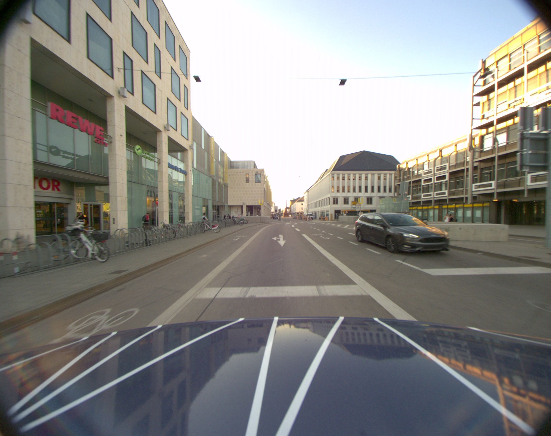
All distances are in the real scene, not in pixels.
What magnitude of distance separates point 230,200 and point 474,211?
48.1 meters

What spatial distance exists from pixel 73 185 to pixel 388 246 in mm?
22248

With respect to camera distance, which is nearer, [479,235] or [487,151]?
[479,235]

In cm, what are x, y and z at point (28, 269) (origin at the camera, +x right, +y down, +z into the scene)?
(-785, 154, 611)

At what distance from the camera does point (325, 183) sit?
5870 centimetres

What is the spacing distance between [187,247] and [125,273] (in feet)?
14.0

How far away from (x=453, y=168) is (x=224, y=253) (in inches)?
1500

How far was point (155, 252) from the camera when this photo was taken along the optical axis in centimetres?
857

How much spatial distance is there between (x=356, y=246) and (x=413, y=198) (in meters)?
37.8

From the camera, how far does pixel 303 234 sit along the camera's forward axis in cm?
1444

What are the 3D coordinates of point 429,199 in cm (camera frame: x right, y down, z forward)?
(2631, -351, 3337)

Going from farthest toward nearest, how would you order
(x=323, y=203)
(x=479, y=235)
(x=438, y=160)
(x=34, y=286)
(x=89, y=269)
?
(x=323, y=203) → (x=438, y=160) → (x=479, y=235) → (x=89, y=269) → (x=34, y=286)

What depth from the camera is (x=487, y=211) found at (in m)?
26.0

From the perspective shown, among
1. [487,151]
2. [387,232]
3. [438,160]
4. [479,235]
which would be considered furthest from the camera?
[438,160]

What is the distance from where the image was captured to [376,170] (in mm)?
52388

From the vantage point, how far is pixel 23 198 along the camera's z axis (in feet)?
26.3

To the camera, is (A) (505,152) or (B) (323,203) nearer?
(A) (505,152)

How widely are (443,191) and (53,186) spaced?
4556 cm

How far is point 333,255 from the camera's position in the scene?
7435 mm

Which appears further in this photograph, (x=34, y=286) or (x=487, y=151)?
(x=487, y=151)

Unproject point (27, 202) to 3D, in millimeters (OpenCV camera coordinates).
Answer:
(-10475, -735, 8131)

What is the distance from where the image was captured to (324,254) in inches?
304

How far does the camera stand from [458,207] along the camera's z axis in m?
29.9
